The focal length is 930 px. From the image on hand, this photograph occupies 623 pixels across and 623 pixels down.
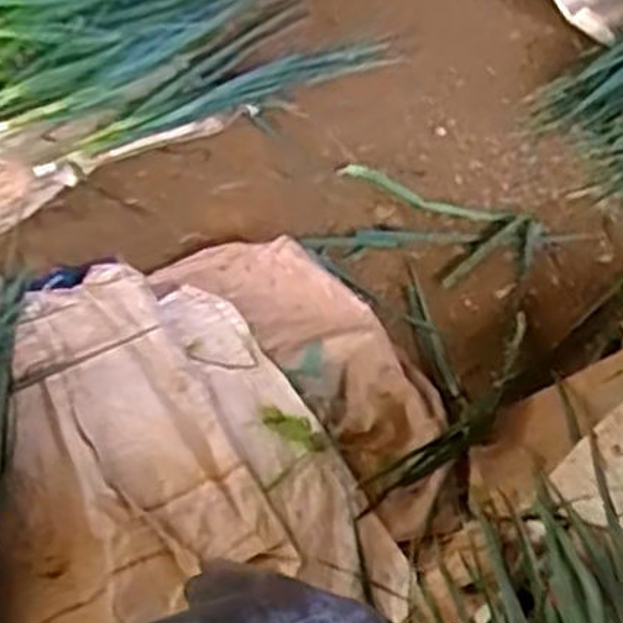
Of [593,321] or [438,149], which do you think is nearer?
[593,321]

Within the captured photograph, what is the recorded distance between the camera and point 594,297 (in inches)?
48.39

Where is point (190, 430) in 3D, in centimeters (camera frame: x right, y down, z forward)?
(-13.4, 13.5, 102.9)

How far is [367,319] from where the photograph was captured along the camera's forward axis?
1.156m

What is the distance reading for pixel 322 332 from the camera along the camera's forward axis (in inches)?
45.34

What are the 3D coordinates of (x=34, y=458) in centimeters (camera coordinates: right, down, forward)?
(-30.1, 16.1, 100.2)

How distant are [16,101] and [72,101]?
0.084 m

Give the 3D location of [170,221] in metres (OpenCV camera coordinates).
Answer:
(-0.199, -0.120, 1.357)

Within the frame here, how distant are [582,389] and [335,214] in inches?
18.17

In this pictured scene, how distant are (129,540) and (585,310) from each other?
0.662m

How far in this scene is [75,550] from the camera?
2.937 ft

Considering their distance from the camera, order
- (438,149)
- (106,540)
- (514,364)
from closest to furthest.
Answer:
(106,540)
(514,364)
(438,149)

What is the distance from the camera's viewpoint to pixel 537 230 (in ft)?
4.283

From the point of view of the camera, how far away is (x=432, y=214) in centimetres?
135.9

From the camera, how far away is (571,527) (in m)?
0.757

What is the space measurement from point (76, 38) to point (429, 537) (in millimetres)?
1045

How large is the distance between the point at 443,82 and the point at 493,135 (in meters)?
0.146

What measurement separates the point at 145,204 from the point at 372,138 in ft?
1.173

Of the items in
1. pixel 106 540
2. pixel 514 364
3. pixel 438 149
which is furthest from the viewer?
pixel 438 149

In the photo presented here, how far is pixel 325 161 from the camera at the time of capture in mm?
1440

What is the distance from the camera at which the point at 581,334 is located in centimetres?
116.8

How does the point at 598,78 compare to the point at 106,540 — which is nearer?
the point at 106,540

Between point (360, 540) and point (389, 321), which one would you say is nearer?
point (360, 540)
